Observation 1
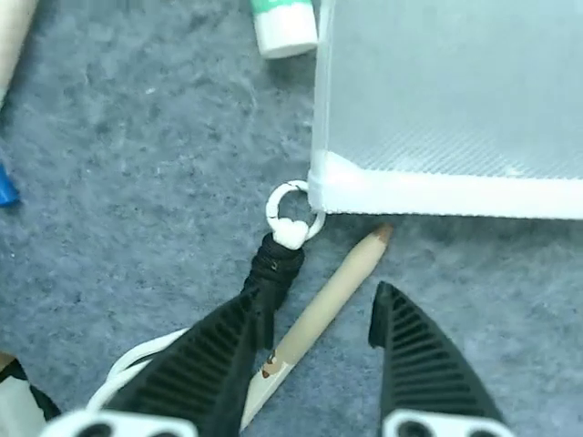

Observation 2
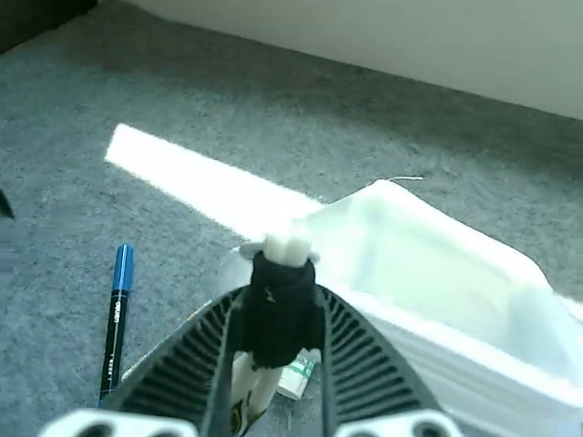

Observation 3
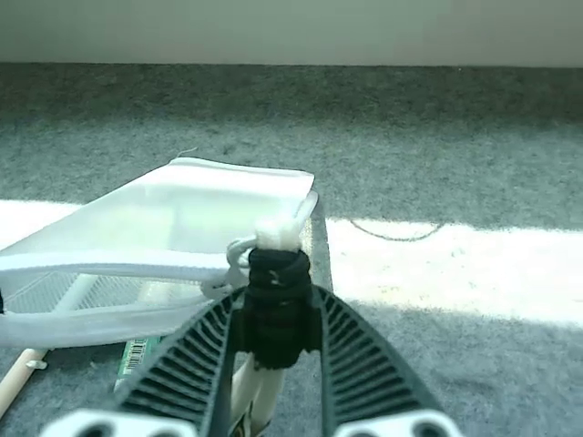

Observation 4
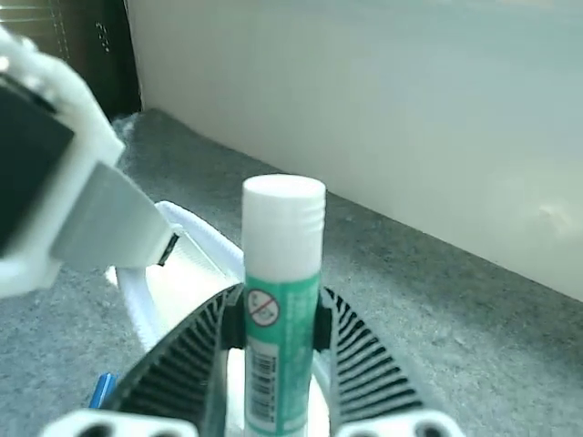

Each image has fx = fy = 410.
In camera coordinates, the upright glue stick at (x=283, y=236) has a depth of 10.5 cm.
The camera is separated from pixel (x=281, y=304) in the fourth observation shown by 11.1 cm.
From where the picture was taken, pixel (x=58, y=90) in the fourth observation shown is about 8.6 cm away.
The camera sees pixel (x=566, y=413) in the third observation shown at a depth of 22.7 cm.
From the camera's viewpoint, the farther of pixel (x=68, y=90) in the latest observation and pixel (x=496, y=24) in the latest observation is pixel (x=496, y=24) in the latest observation.
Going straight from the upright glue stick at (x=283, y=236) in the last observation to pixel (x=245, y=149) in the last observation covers 50.5 cm.
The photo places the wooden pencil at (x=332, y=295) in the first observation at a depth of 15.4 cm.
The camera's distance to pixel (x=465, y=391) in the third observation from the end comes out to 23.3 cm.
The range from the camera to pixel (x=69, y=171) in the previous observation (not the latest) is 37.5 cm.
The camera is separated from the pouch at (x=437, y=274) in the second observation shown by 29.9 cm.
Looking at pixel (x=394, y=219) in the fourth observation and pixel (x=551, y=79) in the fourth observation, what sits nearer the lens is pixel (x=551, y=79) in the fourth observation.
